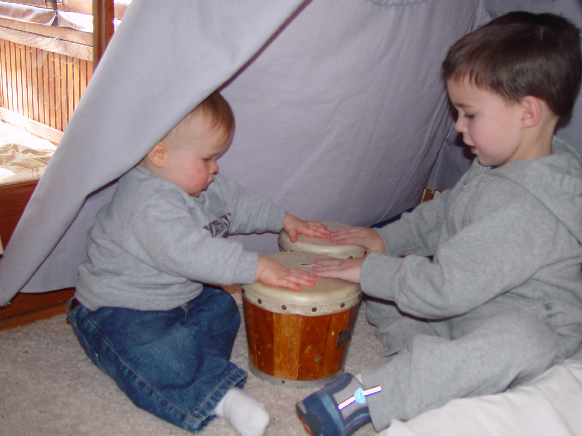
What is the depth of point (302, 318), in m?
0.903
